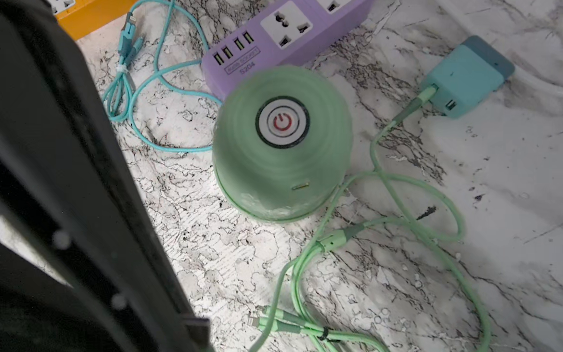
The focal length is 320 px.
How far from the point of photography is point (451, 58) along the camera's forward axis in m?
0.31

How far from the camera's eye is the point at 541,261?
0.29m

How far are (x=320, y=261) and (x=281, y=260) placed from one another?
0.03 meters

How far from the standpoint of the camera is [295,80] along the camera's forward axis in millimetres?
200

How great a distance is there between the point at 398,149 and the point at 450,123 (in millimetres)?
46

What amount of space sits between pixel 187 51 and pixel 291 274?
230 millimetres

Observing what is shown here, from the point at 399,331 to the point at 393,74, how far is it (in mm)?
205

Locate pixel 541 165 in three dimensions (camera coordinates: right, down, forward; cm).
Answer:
(19.5, -0.5, 31.4)

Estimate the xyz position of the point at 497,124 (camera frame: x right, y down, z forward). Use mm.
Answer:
(169, -37, 323)

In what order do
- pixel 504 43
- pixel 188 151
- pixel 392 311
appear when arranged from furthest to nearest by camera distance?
1. pixel 504 43
2. pixel 188 151
3. pixel 392 311

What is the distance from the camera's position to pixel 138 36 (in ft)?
1.10

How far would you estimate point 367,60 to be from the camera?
0.34 m

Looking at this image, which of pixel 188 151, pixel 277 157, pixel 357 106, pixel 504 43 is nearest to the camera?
pixel 277 157

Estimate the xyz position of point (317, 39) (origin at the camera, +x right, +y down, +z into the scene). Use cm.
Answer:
(2.7, -11.1, 31.0)

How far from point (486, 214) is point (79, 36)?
0.42 meters

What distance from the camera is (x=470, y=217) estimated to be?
300 millimetres

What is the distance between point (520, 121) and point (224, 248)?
0.26 meters

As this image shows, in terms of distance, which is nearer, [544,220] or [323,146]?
[323,146]

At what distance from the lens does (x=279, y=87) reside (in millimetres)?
197

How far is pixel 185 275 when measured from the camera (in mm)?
270

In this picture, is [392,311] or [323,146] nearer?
[323,146]

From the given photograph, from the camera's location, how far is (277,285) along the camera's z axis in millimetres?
273

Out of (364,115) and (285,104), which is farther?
(364,115)
